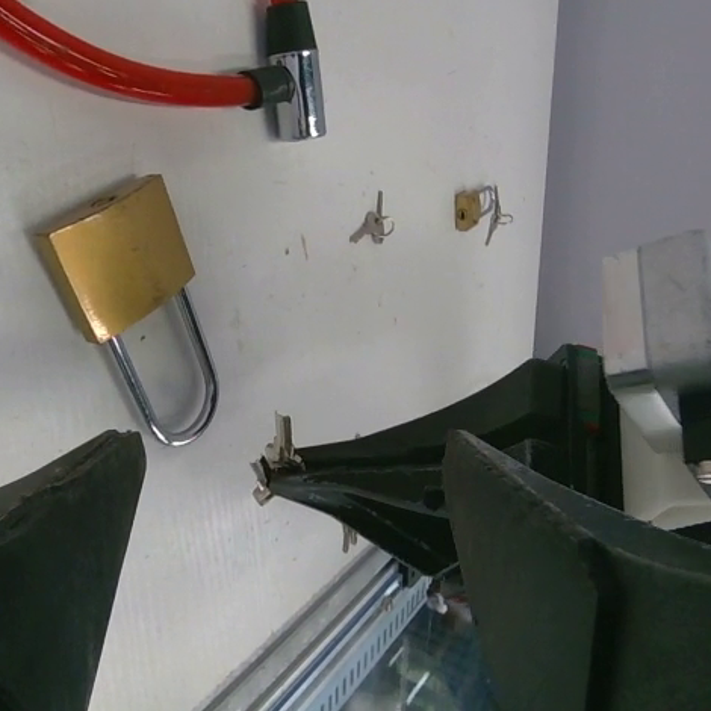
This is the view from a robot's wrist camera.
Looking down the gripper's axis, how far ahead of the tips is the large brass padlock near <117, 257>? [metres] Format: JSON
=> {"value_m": 0.089}
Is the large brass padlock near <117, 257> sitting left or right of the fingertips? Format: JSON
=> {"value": "left"}
